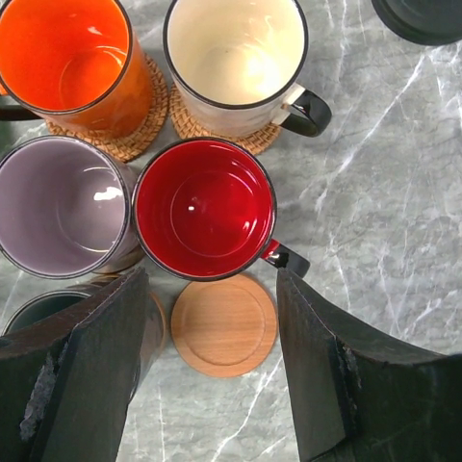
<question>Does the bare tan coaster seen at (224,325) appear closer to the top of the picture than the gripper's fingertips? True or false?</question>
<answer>false</answer>
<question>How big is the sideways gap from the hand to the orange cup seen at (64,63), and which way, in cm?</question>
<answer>12.6 cm left</answer>
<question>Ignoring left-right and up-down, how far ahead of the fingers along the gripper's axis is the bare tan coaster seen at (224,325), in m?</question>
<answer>0.060 m</answer>
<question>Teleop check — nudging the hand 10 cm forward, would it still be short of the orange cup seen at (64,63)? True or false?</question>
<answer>true</answer>
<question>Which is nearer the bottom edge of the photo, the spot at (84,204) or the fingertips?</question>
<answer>the fingertips</answer>
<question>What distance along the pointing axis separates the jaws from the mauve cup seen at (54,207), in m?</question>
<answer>0.123 m</answer>
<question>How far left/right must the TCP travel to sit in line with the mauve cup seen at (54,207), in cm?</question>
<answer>13.2 cm left</answer>
